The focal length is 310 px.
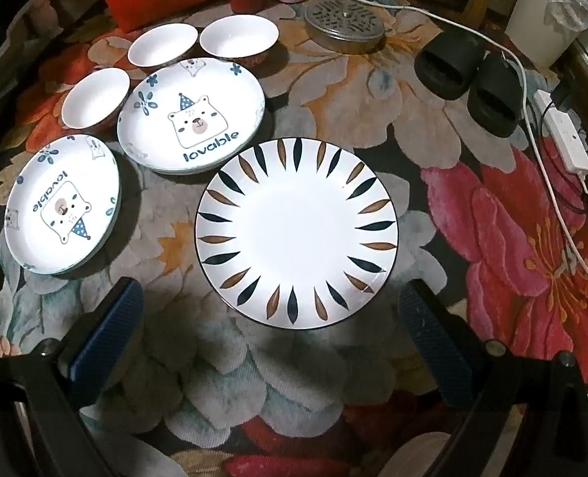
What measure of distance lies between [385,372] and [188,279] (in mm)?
220

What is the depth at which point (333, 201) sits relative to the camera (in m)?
0.330

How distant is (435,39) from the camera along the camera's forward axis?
400 millimetres

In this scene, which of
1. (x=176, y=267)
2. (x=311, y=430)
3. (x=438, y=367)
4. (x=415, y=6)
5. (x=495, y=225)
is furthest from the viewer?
(x=415, y=6)

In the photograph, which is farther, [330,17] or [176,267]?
[330,17]

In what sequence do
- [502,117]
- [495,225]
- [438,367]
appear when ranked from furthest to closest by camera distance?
[502,117] > [495,225] > [438,367]

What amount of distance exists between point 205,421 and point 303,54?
0.501m

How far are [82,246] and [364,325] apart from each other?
320mm

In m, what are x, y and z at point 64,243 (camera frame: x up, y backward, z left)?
(-0.015, -0.287, 0.268)

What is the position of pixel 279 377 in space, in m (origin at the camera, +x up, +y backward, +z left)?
(-0.135, -0.273, 0.012)

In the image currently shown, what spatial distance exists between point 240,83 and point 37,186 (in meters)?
0.316

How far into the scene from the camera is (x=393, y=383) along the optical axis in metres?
0.273

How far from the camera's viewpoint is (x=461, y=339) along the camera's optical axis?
0.078 meters

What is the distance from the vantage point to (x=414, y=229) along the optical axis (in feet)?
1.086

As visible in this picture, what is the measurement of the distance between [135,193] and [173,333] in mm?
170

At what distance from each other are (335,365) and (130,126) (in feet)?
1.201

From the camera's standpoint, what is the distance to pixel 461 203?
0.347 metres

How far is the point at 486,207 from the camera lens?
0.347m

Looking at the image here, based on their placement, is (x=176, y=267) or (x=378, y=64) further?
(x=378, y=64)

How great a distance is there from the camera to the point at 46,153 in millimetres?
296

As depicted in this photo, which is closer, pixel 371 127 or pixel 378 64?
pixel 371 127

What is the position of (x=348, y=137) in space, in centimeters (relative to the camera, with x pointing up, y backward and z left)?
(12.5, -36.4, -7.1)

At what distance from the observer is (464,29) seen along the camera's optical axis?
1.530 ft
